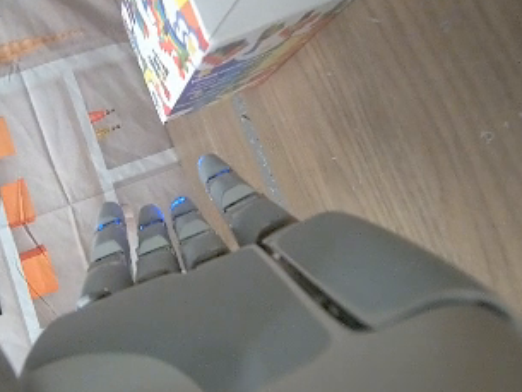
Guess how far the point at (504, 16) is from the lens. No need to be exact.
0.17 m.
Given the point at (451, 132) and the point at (4, 172), return the one farther from the camera.
The point at (4, 172).
What distance is there between the point at (21, 214) and the point at (20, 245)? No need to be exact.
0.04 m.
